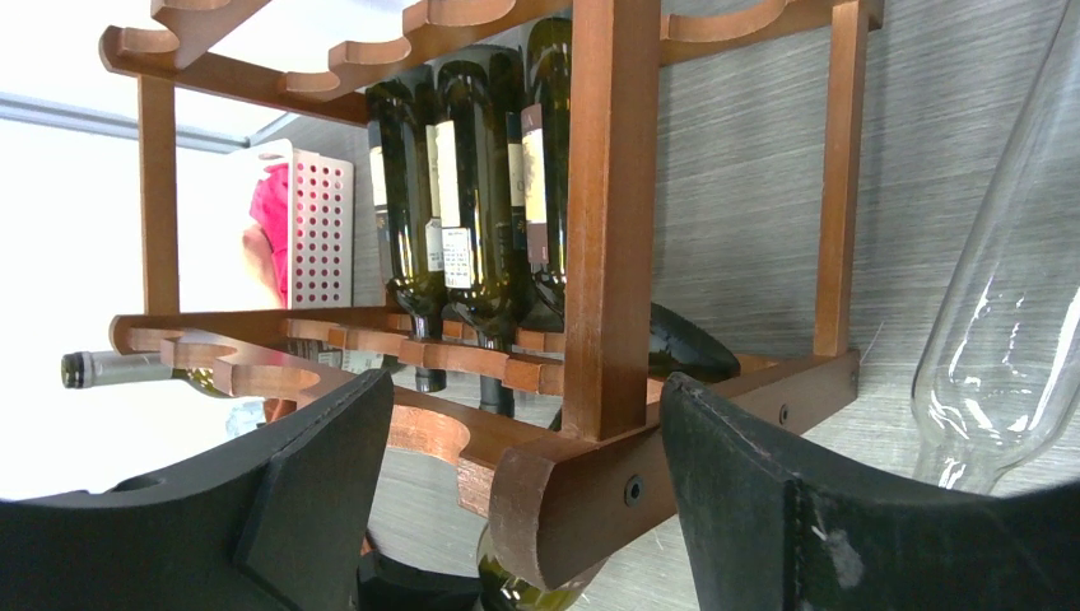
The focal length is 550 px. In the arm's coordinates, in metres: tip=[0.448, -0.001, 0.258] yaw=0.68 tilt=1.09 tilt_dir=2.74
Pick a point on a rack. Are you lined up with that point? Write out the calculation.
Rack: pixel (545, 480)
Where the gripper would land if it went straight down: (798, 348)
Offset right in the picture ≈ 0.026 m, after correcting for the viewing angle (in raw pixels, the point is left of the landing spot)
Offset up in the picture ≈ -0.019 m
Picture right, in the arm's axes = (cos(yaw), sin(yaw)) = (cos(0.68), sin(0.68)) = (0.778, 0.629)
Picture up, in the arm's axes = (-sin(yaw), cos(yaw)) = (-0.629, 0.778)
Move = offset right × picture right + offset up × picture up = 0.026 × (0.778, 0.629) + (-0.019) × (-0.629, 0.778) = (0.032, 0.002) m
New position = tip + move = (0.448, -0.001) + (0.032, 0.002) = (0.480, 0.001) m
Distance to move = √(0.032² + 0.002²) = 0.032 m
Lined up (within 0.02 m)? 0.032 ≥ 0.02, so no
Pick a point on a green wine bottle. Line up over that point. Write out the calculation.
Green wine bottle: pixel (399, 96)
Where the gripper would land if it went straight down: (798, 348)
Offset right in the picture ≈ -0.283 m
Offset up in the picture ≈ 0.204 m
Picture right, in the arm's axes = (cos(yaw), sin(yaw)) = (cos(0.68), sin(0.68)) = (0.778, 0.629)
Picture up, in the arm's axes = (-sin(yaw), cos(yaw)) = (-0.629, 0.778)
Move = offset right × picture right + offset up × picture up = -0.283 × (0.778, 0.629) + 0.204 × (-0.629, 0.778) = (-0.348, -0.019) m
New position = tip + move = (0.448, -0.001) + (-0.348, -0.019) = (0.100, -0.020) m
Distance to move = √((-0.348)² + (-0.019)²) = 0.349 m
Lined up to begin with (within 0.02 m)? 0.349 ≥ 0.02, so no
